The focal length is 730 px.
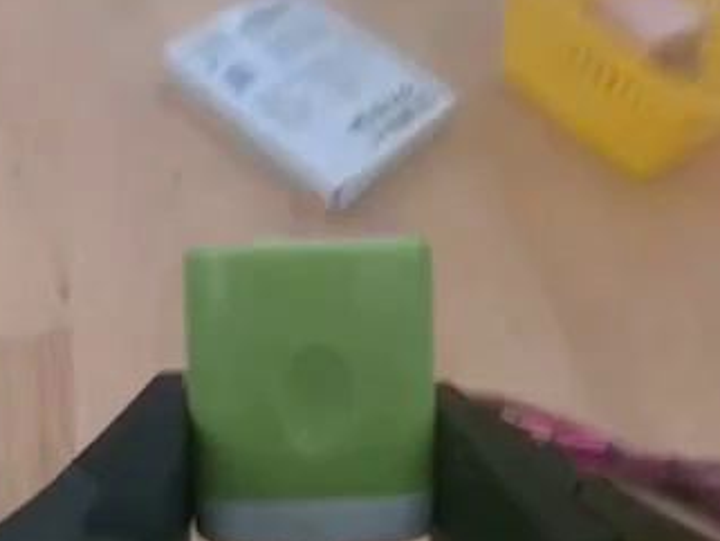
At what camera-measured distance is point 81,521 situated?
0.06m

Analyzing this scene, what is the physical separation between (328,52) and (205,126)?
0.225ft

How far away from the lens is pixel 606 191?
0.34m

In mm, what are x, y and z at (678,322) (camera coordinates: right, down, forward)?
(123, 21, 305)

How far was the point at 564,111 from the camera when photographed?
0.36 metres

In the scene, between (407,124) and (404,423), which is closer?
(404,423)

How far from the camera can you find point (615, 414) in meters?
0.28

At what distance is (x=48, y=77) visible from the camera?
333 mm

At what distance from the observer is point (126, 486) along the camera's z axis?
66mm

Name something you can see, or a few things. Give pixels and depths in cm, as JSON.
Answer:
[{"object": "packet", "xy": [306, 88], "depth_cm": 33.1}, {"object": "green block", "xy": [308, 389], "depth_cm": 8.0}]

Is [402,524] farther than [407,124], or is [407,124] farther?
[407,124]

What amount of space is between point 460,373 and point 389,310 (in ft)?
0.65

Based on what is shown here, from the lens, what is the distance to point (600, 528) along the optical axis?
2.75 inches

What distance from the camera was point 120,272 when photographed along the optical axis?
0.904 feet

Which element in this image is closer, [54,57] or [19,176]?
[19,176]

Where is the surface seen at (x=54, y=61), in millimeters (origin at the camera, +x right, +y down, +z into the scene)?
(-148, -102, 340)

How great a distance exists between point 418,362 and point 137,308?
204 mm

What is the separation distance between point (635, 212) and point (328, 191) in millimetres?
137
